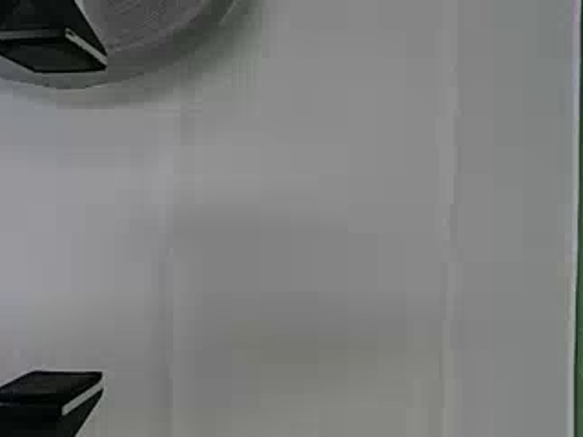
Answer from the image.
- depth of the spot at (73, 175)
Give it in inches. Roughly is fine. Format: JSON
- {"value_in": 12}
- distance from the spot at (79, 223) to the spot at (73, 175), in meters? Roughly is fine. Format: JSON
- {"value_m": 0.04}
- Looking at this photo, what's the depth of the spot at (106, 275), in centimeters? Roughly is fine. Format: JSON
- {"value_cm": 31}
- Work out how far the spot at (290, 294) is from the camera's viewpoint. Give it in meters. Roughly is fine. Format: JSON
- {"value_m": 0.36}
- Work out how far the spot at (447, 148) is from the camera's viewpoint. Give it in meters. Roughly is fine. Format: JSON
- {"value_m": 0.42}
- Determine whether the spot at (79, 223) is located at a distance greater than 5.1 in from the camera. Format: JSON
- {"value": true}
